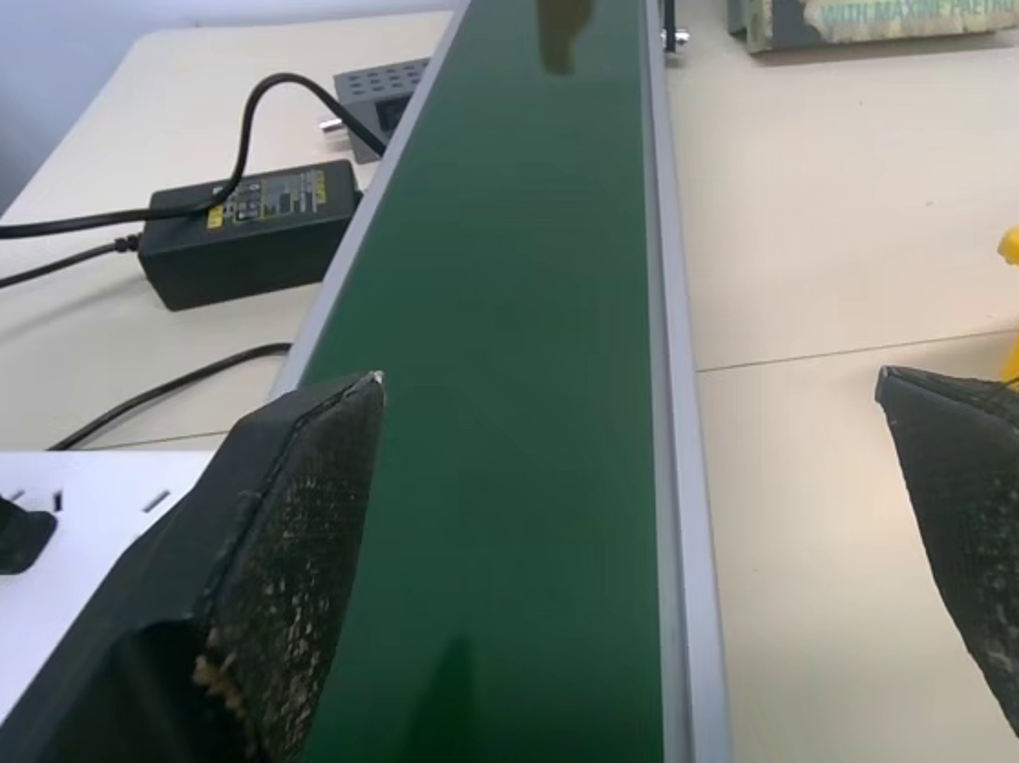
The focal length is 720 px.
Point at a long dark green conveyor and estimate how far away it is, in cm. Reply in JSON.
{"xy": [499, 639], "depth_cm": 12.2}
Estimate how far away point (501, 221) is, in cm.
21.6
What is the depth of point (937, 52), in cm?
45.2
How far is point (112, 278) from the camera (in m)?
0.32
